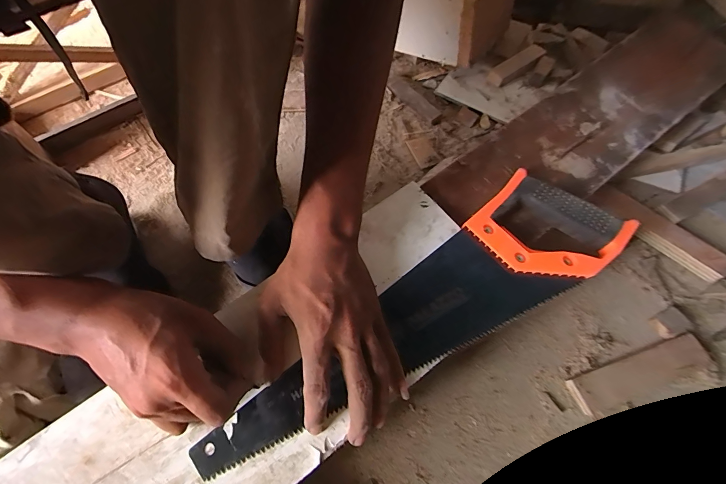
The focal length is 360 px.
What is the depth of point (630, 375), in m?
0.36
